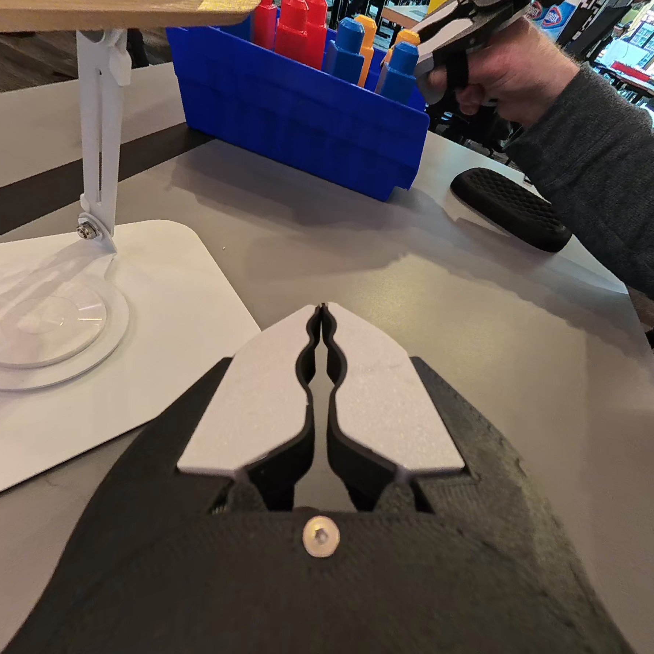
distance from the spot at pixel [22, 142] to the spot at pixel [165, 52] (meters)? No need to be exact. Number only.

3.21

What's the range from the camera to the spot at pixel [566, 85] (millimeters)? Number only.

316

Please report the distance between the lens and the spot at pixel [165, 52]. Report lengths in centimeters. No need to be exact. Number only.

246

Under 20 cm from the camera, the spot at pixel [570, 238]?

No.

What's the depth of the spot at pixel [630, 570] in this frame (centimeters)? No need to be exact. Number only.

18

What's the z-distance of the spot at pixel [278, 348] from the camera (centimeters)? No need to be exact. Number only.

10

